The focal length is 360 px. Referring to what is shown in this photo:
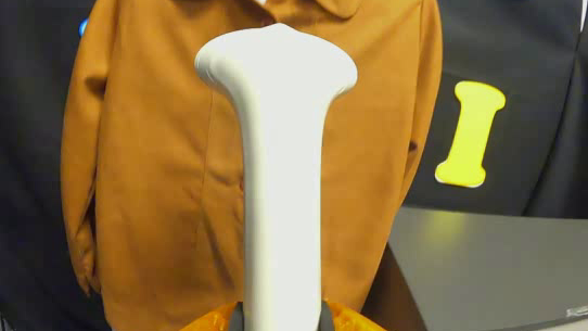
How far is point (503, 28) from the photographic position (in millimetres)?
761

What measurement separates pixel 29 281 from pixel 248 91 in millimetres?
1230

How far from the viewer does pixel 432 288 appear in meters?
0.308

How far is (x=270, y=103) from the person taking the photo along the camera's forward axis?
0.134 meters

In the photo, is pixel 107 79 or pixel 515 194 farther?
pixel 515 194

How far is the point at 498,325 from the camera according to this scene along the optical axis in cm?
24.5

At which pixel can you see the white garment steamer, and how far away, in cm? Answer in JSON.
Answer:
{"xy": [279, 182], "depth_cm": 12.8}

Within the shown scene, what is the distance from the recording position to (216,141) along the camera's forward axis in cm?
37.2

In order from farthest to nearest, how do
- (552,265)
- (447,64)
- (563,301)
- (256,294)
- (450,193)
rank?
(450,193) > (447,64) > (552,265) > (563,301) > (256,294)

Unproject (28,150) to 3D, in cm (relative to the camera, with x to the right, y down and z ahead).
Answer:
(-68.7, -3.8, 73.6)

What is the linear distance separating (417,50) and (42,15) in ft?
2.783

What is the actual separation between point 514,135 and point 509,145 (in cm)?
3.9

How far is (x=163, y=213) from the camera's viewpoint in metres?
0.382

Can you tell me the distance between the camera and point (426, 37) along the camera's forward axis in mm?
373

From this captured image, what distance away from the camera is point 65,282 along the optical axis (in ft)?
2.947

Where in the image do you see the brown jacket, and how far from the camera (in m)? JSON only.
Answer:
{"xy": [149, 160], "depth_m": 0.370}

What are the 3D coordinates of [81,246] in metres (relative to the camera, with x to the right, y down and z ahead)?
(-0.283, 0.128, 0.405)

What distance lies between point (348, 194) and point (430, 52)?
0.695ft

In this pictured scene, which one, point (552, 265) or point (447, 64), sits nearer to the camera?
point (552, 265)
